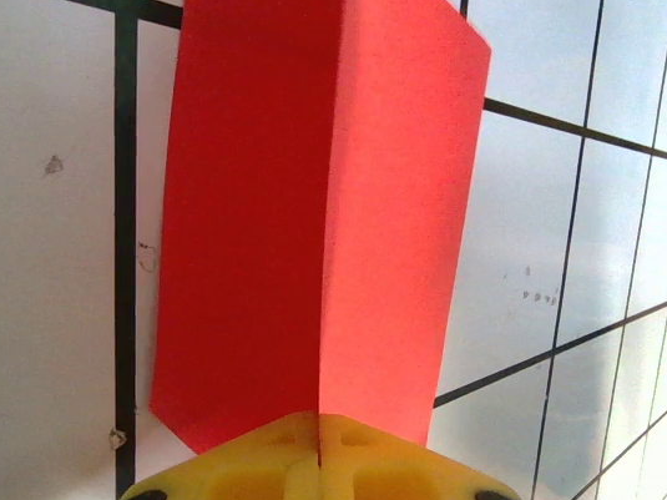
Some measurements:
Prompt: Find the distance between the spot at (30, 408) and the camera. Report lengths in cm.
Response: about 8.0 centimetres

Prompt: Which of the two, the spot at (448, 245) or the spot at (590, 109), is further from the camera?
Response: the spot at (590, 109)

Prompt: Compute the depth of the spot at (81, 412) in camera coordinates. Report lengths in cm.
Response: about 8.6 centimetres

